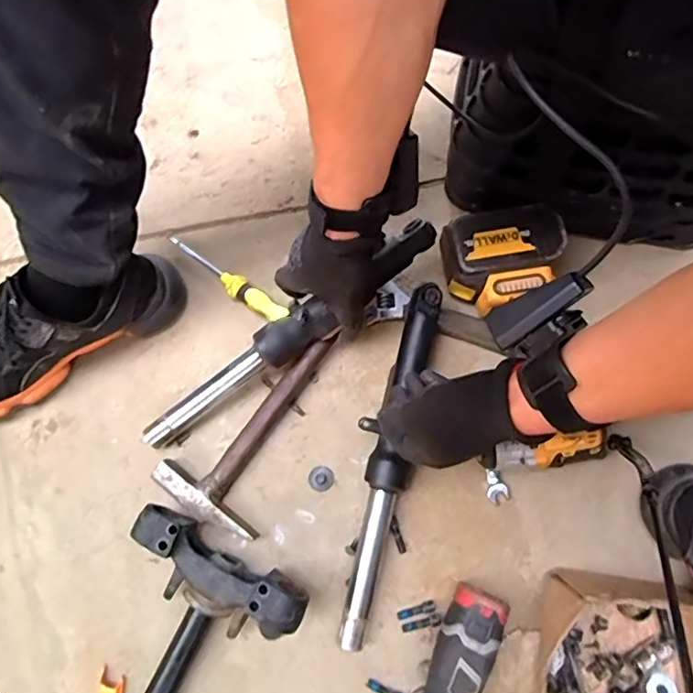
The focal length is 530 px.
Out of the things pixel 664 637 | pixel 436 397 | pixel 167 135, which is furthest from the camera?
pixel 167 135

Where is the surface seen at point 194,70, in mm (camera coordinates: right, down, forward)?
(-200, -365, 702)

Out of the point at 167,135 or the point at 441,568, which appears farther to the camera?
the point at 167,135

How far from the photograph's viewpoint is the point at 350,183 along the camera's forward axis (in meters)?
0.376

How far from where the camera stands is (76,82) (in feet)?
1.167

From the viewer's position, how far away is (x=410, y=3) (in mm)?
269

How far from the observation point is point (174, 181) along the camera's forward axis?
2.159ft

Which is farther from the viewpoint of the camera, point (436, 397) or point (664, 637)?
point (664, 637)

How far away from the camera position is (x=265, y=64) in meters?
0.693

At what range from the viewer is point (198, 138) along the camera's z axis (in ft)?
2.211

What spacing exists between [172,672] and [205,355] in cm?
30.3

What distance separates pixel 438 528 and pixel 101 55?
495mm

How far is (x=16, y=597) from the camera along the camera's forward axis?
0.556m

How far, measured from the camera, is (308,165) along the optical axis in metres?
0.653

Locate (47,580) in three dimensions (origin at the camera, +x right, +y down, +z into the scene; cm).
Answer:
(-29.8, 23.3, 55.7)

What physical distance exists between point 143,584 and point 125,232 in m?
0.342

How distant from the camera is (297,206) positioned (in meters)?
0.641

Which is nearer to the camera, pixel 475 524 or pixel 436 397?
pixel 436 397

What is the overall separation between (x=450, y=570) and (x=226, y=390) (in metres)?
0.290

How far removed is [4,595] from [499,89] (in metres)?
0.687

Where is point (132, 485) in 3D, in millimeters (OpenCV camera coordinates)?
(-221, 143, 570)

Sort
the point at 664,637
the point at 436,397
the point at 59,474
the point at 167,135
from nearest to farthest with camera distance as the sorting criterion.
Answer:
the point at 436,397 → the point at 664,637 → the point at 59,474 → the point at 167,135

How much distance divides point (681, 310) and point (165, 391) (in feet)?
1.634
